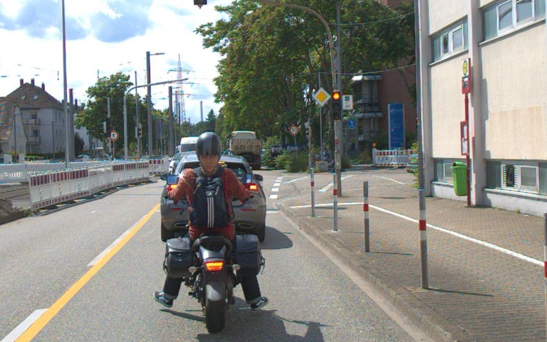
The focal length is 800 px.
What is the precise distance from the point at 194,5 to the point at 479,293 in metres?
16.8

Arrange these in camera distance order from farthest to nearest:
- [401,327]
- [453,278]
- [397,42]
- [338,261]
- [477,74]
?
[397,42] → [477,74] → [338,261] → [453,278] → [401,327]

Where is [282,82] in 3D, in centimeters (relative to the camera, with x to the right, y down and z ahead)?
(86, -819, 7790)

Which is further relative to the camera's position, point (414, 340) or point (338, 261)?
point (338, 261)

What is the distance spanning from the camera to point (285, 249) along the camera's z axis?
41.2ft

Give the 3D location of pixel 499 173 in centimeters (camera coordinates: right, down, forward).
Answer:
(508, 5, 1829)

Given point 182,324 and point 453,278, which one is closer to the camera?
point 182,324

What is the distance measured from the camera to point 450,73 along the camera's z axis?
20660mm

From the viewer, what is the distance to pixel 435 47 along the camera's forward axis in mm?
22367

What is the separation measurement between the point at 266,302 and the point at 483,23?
1251 cm

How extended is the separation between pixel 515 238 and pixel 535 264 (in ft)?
8.37

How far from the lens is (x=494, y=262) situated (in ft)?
32.6

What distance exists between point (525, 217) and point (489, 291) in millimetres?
7644

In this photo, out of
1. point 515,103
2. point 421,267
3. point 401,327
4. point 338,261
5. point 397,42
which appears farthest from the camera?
point 397,42

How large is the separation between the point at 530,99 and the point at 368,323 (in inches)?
381

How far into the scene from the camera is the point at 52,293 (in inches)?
337

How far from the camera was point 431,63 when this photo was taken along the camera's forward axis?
22.6 m

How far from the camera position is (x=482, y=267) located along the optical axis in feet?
30.9

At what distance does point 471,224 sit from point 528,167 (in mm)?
2390

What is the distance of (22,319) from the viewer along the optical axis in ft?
24.2

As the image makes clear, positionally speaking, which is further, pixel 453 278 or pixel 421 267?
pixel 421 267

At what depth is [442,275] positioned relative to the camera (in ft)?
29.7

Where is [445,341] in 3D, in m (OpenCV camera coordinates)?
(1.36, 1.28, 6.42)
